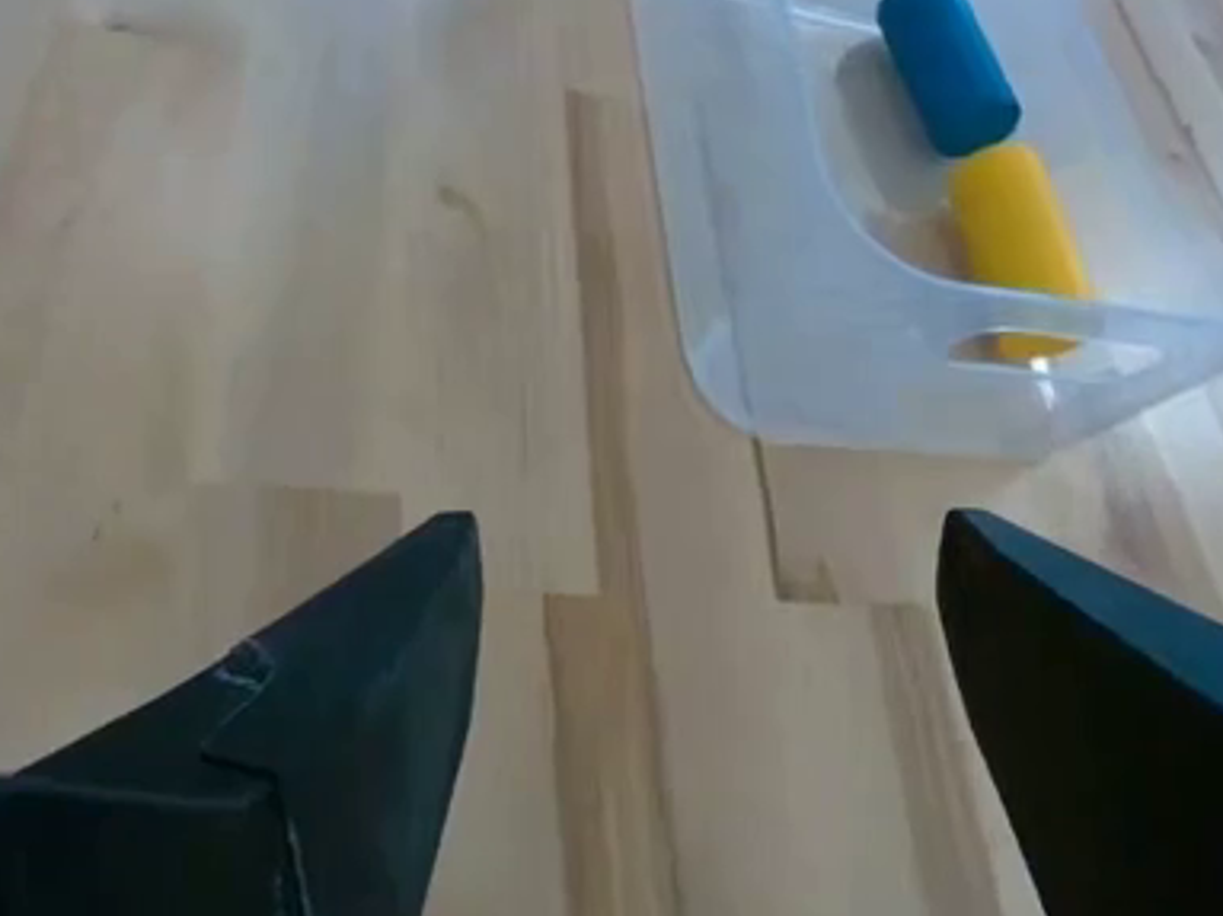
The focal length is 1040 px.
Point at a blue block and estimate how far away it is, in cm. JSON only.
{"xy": [937, 43], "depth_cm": 33.9}
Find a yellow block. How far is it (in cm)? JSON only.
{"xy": [1020, 253], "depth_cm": 30.7}
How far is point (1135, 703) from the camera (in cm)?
7.4
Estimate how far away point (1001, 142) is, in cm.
34.1
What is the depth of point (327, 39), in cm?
28.3
